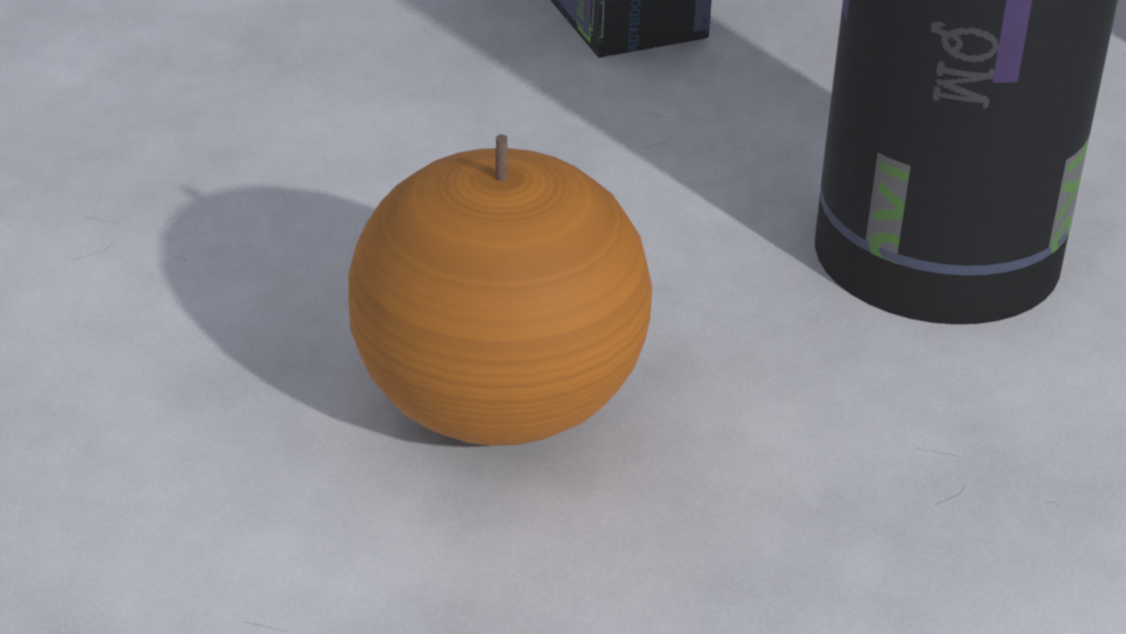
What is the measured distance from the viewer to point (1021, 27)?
1.513 feet

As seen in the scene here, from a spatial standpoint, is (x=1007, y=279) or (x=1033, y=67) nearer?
(x=1033, y=67)

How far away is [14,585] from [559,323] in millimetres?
125

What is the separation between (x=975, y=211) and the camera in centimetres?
49.0

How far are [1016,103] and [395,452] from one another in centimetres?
16.2

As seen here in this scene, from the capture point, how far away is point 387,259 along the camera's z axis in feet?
1.44

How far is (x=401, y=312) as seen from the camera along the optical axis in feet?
1.43

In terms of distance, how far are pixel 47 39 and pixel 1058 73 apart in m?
0.30

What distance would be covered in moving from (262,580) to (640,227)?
0.16 meters

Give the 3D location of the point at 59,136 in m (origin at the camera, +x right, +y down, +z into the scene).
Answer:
(-0.138, -0.050, 0.569)

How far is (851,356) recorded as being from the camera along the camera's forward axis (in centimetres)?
49.9

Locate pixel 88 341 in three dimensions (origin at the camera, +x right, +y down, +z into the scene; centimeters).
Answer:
(-11.3, 0.6, 49.5)

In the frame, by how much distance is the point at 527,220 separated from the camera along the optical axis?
43.4 centimetres

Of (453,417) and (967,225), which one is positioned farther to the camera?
(967,225)

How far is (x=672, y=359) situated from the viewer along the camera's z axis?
49.6cm

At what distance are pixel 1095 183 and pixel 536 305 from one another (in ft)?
0.67

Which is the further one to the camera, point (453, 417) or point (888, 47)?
point (888, 47)

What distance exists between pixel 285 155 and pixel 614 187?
0.295 ft

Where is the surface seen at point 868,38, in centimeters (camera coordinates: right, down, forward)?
(7.1, -6.5, 48.1)

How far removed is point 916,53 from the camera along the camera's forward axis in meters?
0.47

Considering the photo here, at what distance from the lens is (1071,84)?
0.48 m
